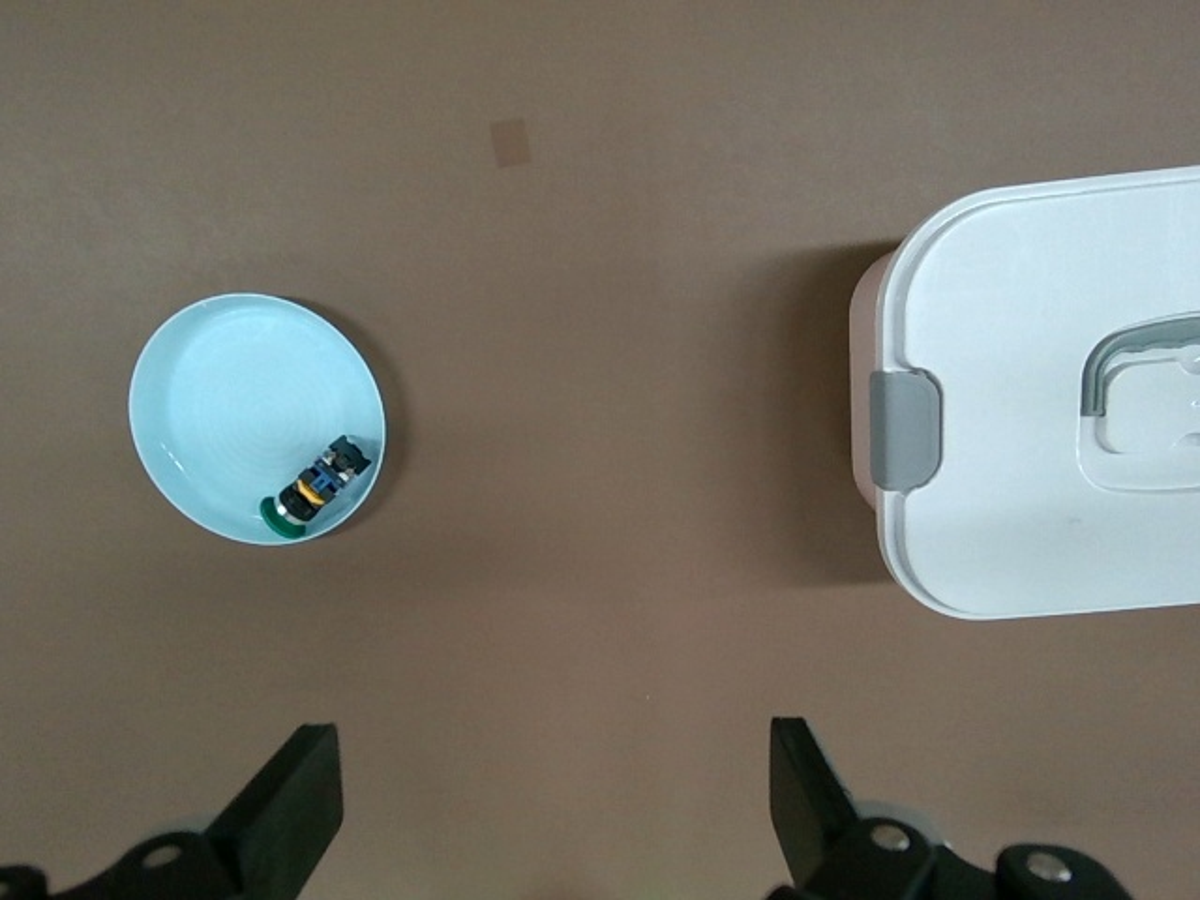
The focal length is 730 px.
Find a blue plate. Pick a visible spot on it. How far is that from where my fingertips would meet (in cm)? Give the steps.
Where the fingertips would meet: at (560, 732), depth ≈ 16.4 cm
Blue plate: at (248, 383), depth ≈ 53.5 cm
Forward = object depth − fingertip depth = 53.5 − 16.4 = 37.1 cm
Right of the fingertips ≈ -25.4 cm
Down from the fingertips ≈ -11.8 cm
Total distance = √(forward² + right² + down²) = √(37.1² + (-25.4)² + (-11.8)²) = 46.5 cm
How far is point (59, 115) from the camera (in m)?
0.496
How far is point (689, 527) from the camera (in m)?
0.561
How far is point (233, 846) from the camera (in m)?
0.112
